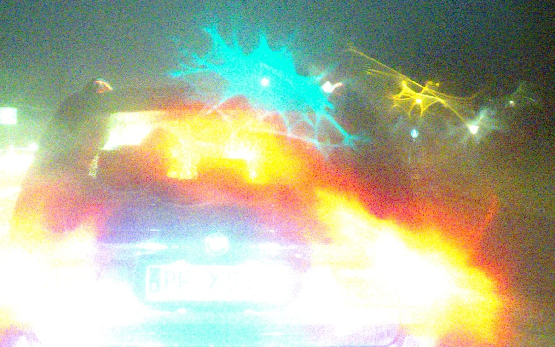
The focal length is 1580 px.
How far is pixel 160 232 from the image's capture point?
585 centimetres

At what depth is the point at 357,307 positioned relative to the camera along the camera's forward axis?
5874 millimetres

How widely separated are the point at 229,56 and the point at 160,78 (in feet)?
0.88

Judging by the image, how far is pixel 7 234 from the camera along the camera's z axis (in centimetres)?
587

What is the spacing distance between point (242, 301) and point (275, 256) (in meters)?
0.22

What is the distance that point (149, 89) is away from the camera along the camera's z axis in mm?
5856

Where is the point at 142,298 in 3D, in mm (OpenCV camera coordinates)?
(-499, 461, 5838)

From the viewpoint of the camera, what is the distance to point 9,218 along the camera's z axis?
5.86 metres

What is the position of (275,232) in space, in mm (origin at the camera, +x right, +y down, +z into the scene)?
(-6, 216, 5865)

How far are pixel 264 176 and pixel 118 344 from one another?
0.82m

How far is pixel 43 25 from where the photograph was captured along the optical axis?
227 inches

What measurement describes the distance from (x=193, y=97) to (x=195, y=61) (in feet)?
0.80

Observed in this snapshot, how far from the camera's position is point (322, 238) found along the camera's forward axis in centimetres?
586

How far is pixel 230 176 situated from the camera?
5865 millimetres

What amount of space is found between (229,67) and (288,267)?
781mm

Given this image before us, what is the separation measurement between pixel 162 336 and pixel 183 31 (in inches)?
44.1

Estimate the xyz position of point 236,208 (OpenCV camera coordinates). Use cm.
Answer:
(-15, 13, 587)

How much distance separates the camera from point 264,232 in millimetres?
5855
